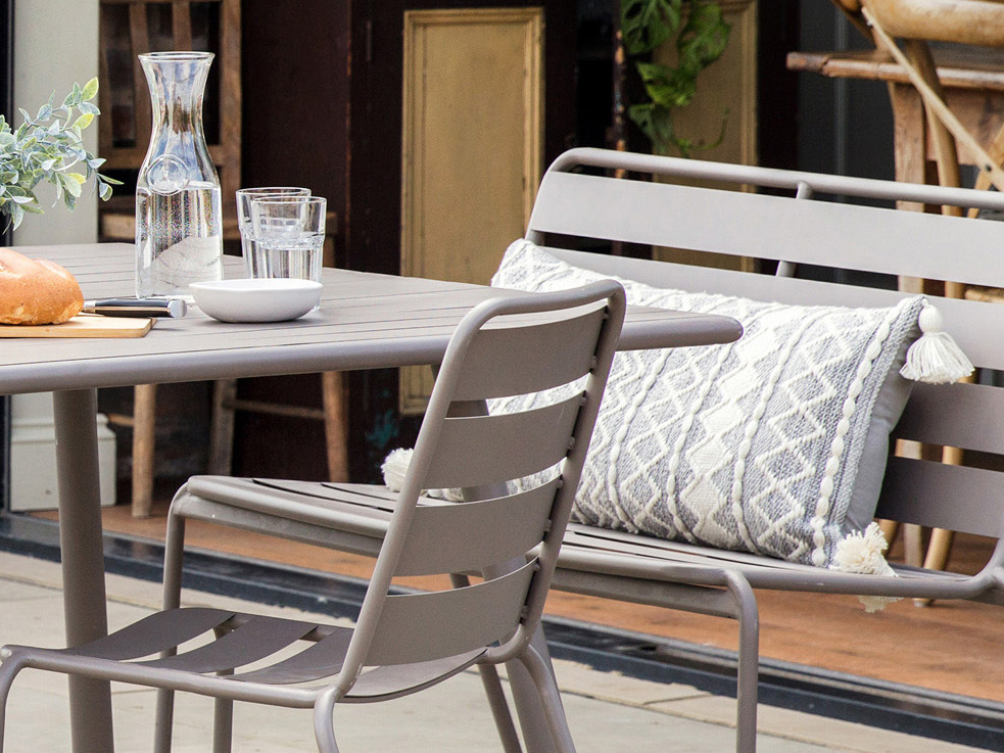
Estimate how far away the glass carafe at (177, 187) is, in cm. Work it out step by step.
Edges: (179, 51), (177, 293)
Physical size ≈ 26.5 cm
Size in the image = √((179 − 177)² + (293 − 51)²) = 242 px
Focal length ≈ 6790 px
Distance = focal length × physical size / size in the image = 6790 × 26.5 / 242 = 743.5 cm
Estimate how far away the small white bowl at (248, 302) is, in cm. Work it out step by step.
Edges: (192, 297), (320, 297)
Physical size ≈ 13.4 cm
Size in the image = 320 − 192 = 128 px
Distance = focal length × physical size / size in the image = 6790 × 13.4 / 128 = 710.8 cm
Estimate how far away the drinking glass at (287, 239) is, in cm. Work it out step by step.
Edges: (282, 187), (282, 278)
Physical size ≈ 9.6 cm
Size in the image = 278 − 187 = 91 px
Distance = focal length × physical size / size in the image = 6790 × 9.6 / 91 = 716.3 cm
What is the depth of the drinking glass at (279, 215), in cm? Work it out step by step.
Edges: (274, 186), (274, 278)
Physical size ≈ 9.8 cm
Size in the image = 278 − 186 = 92 px
Distance = focal length × physical size / size in the image = 6790 × 9.8 / 92 = 723.3 cm
